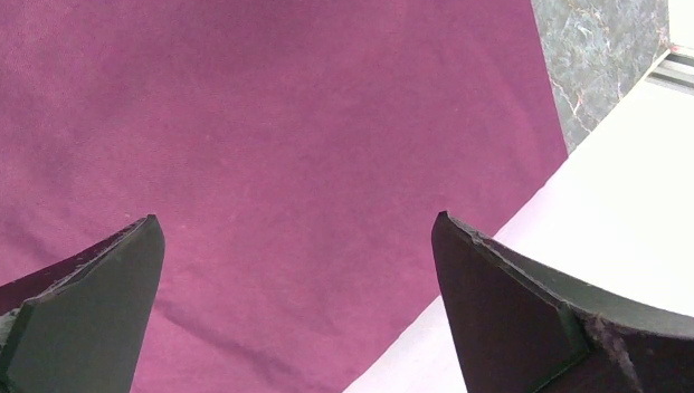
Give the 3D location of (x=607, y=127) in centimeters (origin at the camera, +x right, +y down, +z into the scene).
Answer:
(24.5, -6.6, 47.7)

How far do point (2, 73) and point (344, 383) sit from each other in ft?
1.18

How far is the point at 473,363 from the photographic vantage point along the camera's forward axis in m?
0.12

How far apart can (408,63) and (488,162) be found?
13.1cm

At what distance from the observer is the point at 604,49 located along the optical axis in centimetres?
40.0

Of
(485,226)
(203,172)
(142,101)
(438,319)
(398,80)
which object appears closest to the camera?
(142,101)

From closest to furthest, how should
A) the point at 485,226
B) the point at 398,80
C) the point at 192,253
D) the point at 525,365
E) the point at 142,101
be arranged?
the point at 525,365, the point at 142,101, the point at 192,253, the point at 398,80, the point at 485,226

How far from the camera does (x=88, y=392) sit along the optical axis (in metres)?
0.10

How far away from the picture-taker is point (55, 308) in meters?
0.08

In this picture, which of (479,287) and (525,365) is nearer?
(525,365)

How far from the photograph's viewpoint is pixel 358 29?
0.26 meters

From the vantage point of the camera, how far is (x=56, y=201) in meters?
0.22

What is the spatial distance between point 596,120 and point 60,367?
1.526 feet

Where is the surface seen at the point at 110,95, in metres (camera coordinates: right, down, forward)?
(-0.107, -0.046, 0.206)

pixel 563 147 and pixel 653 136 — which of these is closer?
pixel 563 147

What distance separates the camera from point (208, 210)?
266 mm

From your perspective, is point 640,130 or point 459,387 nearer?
point 459,387

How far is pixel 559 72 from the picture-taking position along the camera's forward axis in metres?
0.38

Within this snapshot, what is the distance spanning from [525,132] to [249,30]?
0.25 metres

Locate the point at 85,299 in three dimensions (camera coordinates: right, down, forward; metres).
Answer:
(-0.052, 0.021, 0.093)

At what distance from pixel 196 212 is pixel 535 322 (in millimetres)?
209

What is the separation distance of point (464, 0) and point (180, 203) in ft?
0.67

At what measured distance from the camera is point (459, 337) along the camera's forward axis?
13.1cm
